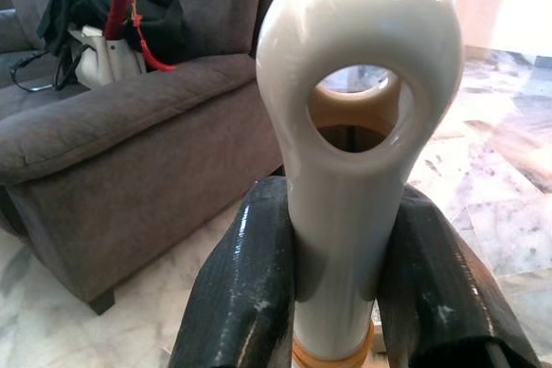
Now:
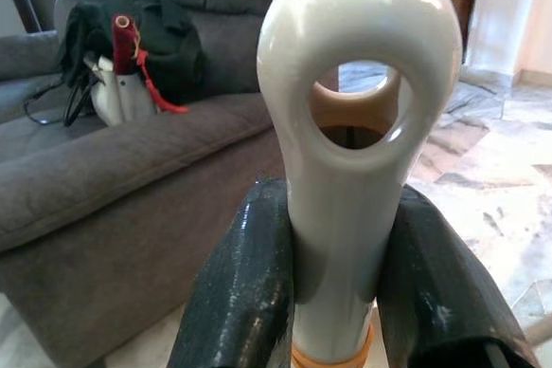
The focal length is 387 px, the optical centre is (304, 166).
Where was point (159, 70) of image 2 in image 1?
[149, 33]
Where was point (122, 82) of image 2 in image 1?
[112, 47]
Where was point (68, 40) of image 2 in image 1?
[52, 11]
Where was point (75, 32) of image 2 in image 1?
[59, 4]
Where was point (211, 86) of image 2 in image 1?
[192, 49]
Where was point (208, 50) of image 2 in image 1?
[188, 17]
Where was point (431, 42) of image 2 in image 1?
moved
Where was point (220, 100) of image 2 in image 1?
[201, 60]
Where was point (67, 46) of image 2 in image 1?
[51, 17]
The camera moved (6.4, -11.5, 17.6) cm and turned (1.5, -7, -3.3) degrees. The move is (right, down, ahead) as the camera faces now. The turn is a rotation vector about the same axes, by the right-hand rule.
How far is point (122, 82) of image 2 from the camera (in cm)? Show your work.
Same point in image 1: (112, 47)
Lens distortion: small
Corrected for the turn = (112, 47) rotated by (-1.5, 7, 3.3) degrees = (175, 55)
Disparity in x = 175 − 122 = 53 px
Pixels from centre = 175 − 304 = -129 px
Depth = (focal length × move right − pixels from centre × move ahead) ÷ disparity = (387 × 6.4 − (-129) × 17.6) ÷ 53 = (2476.8 − (-2270.4)) ÷ 53 = 4747.2 ÷ 53 = 89.6 cm
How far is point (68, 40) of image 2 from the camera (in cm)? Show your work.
Same point in image 1: (52, 11)
Lens distortion: small
Corrected for the turn = (52, 11) rotated by (-1.5, 7, 3.3) degrees = (125, 20)
Disparity in x = 125 − 68 = 57 px
Pixels from centre = 125 − 304 = -179 px
Depth = (focal length × move right − pixels from centre × move ahead) ÷ disparity = (387 × 6.4 − (-179) × 17.6) ÷ 57 = (2476.8 − (-3150.4)) ÷ 57 = 5627.2 ÷ 57 = 98.7 cm
